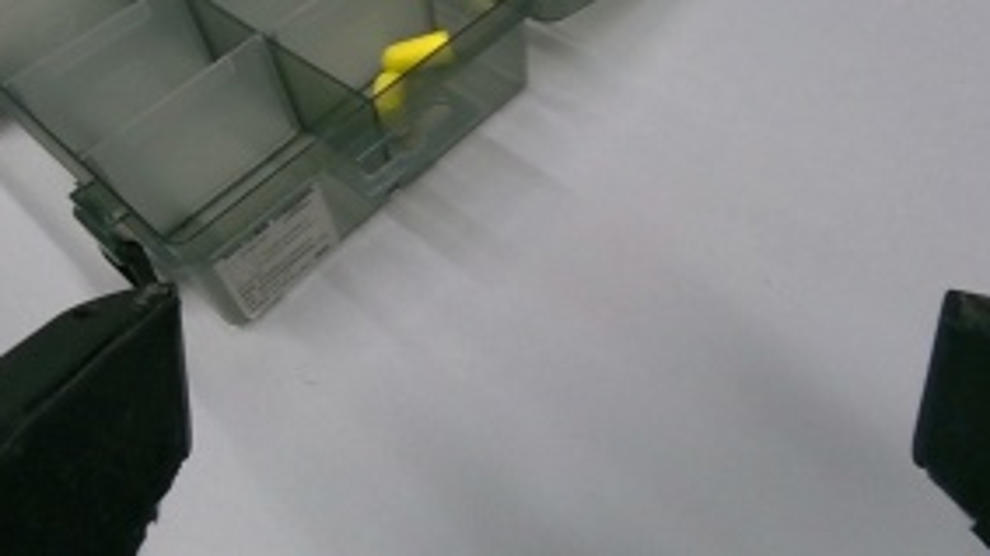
Tell me: the grey plastic compartment box or the white label, which is nearer the camera? The white label.
how long the white label is? Approx. 3.4 cm.
